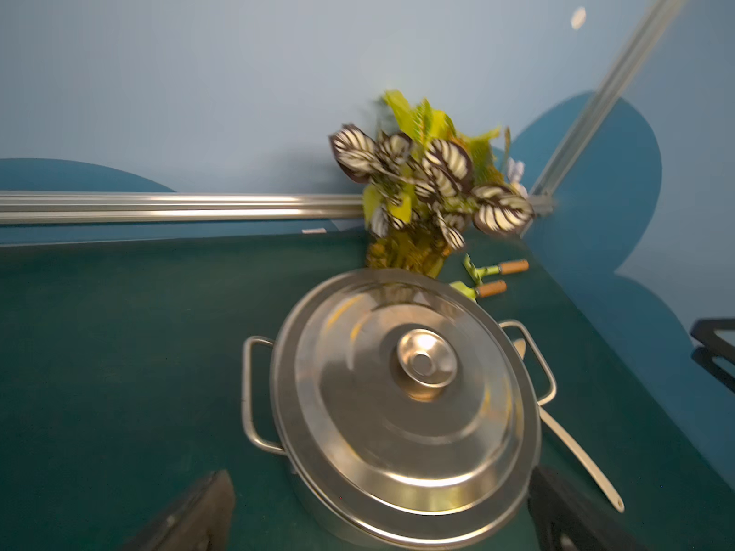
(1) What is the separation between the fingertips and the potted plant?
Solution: 32.4 cm
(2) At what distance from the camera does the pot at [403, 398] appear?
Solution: 27.0 cm
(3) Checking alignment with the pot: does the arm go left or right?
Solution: right
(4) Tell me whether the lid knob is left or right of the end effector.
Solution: right
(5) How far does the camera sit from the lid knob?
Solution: 28.7 cm
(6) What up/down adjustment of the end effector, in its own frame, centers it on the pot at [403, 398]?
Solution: 11.4 cm down
